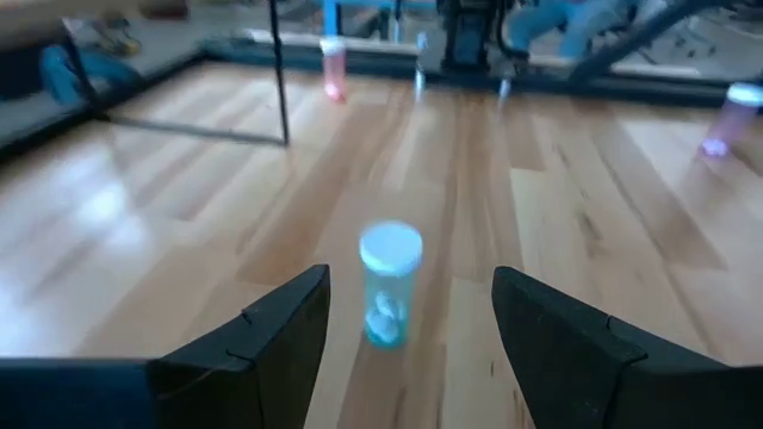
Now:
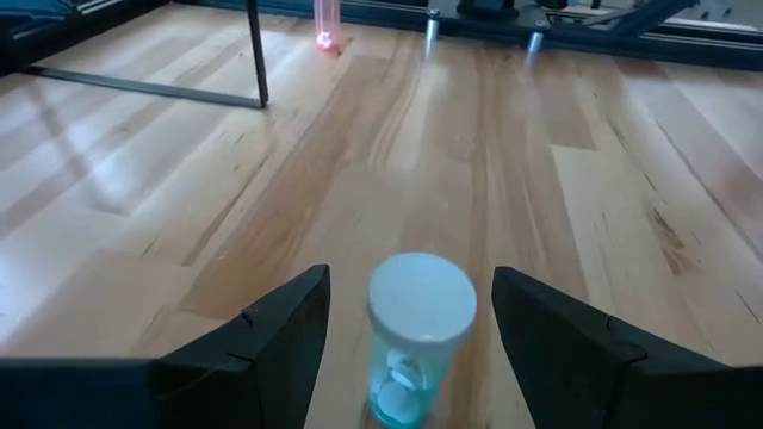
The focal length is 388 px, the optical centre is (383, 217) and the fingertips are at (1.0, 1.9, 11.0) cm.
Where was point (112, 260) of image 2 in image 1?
[183, 252]
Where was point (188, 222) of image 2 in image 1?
[234, 227]
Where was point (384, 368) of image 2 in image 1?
[373, 307]
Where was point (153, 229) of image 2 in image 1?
[209, 231]
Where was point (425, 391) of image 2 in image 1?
[401, 320]
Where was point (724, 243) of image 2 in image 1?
[633, 236]
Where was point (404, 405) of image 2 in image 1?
[387, 327]
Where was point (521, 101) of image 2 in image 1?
[490, 136]
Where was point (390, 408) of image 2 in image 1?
[377, 327]
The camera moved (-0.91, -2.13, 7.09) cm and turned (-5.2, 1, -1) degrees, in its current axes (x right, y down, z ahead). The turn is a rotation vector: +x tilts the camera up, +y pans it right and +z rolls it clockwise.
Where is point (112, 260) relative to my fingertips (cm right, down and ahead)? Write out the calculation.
Match in image 1: (183, 252)
Lens distortion: small
With the camera's turn undone = (183, 252) rotated by (5.2, -1, 1) degrees = (175, 213)
Shift in x = 175 - 112 = 63 px
Pixels from centre = 175 - 383 = -208 px
Depth = (focal length * move right - pixels from centre * move ahead) / shift = (388 * (-0.91) - (-208) * 7.09) / 63 = (-353.08 - (-1474.72)) / 63 = 1121.64 / 63 = 17.8 cm
Right of the camera ≈ -12.6 cm
Down from the camera ≈ 2.0 cm
From the fingertips = (right, down, depth) - fingertips = (-12.6, 2.0, 17.8) - (1.0, 1.9, 11.0) = (-13.6, 0.1, 6.8) cm
Between the fingers? no
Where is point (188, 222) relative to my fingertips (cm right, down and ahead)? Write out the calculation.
Match in image 1: (234, 227)
Lens distortion: small
With the camera's turn undone = (234, 227) rotated by (5.2, -1, 1) degrees = (226, 189)
Shift in x = 226 - 188 = 38 px
Pixels from centre = 226 - 383 = -157 px
Depth = (focal length * move right - pixels from centre * move ahead) / shift = (388 * (-0.91) - (-157) * 7.09) / 38 = (-353.08 - (-1113.13)) / 38 = 760.05 / 38 = 20.0 cm
Right of the camera = (x - centre x) * depth / focal length = (188 - 383) * 20.0 / 388 = -10.1 cm
Down from the camera = (y - centre y) * depth / focal length = (222 - 217) * 20.0 / 388 = 0.3 cm
From the fingertips = (right, down, depth) - fingertips = (-10.1, 0.3, 20.0) - (1.0, 1.9, 11.0) = (-11.1, -1.6, 9.0) cm
Between the fingers? no
